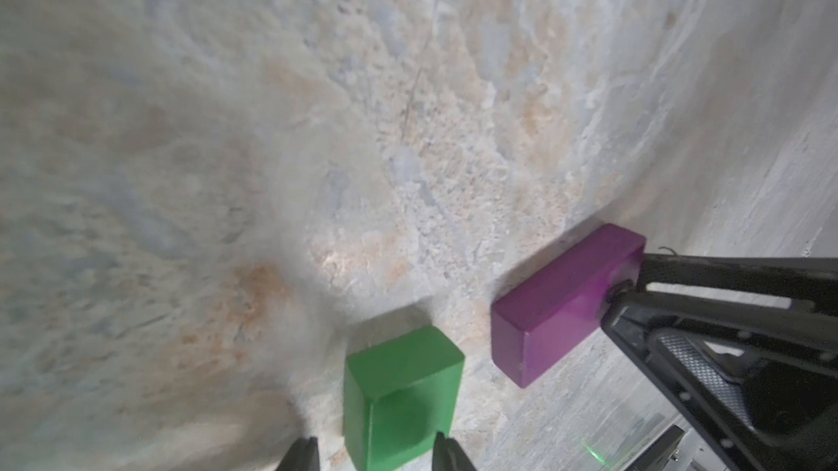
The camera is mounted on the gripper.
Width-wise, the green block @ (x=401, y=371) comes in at 0.03 m.
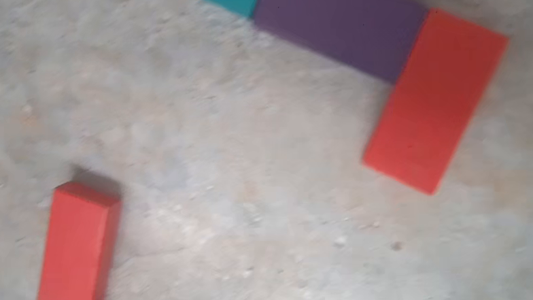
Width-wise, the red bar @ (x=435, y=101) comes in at 0.03 m.
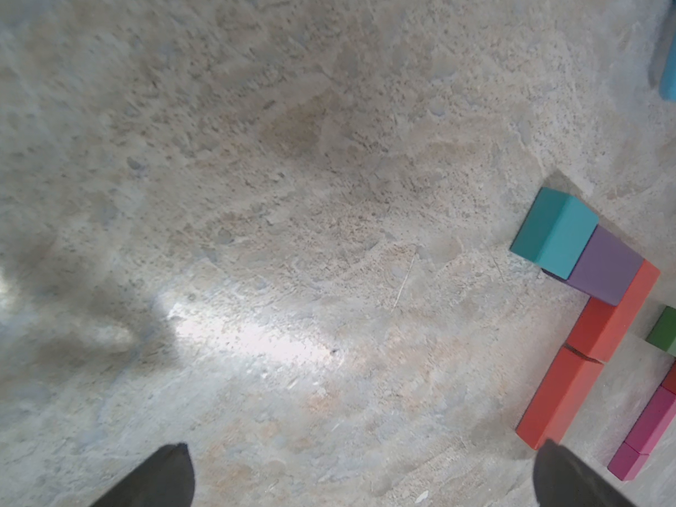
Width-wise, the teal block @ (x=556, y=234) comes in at 0.03 m.
